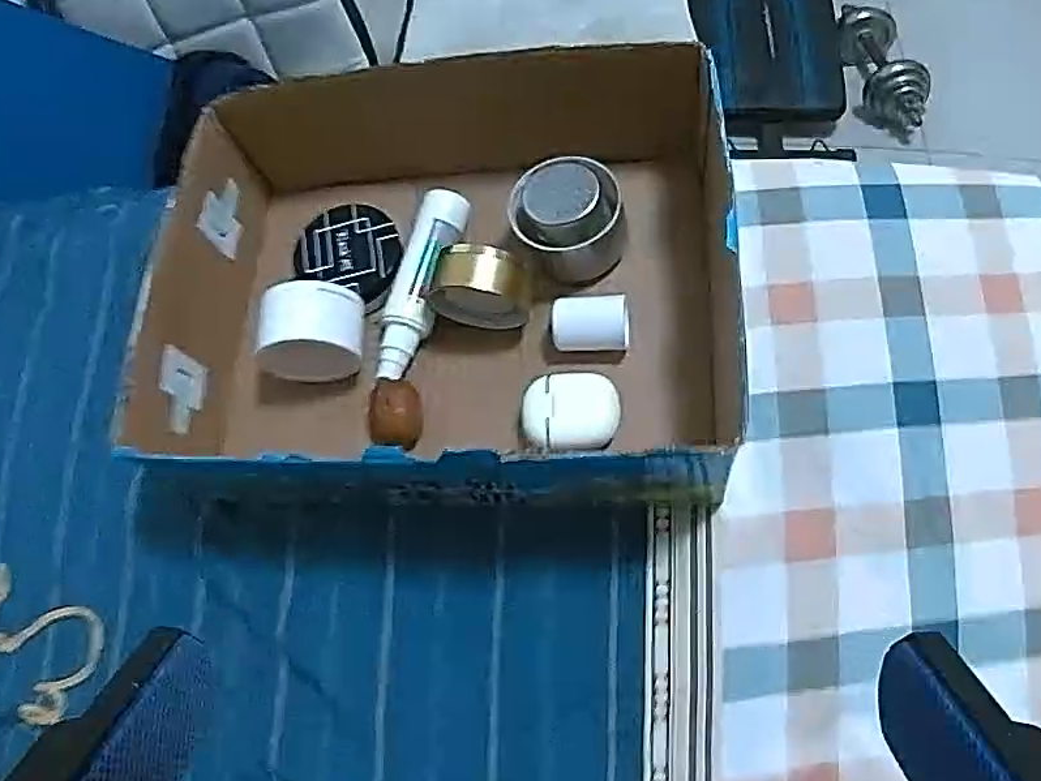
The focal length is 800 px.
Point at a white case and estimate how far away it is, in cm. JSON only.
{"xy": [572, 412], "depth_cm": 44.1}
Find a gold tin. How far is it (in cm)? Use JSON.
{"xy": [480, 282], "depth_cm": 45.2}
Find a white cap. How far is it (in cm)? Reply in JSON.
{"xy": [588, 324], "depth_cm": 45.5}
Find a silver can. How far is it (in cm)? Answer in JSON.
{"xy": [568, 219], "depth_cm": 44.7}
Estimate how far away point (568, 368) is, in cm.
47.6
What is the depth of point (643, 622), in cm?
42.1
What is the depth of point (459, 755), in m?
0.408
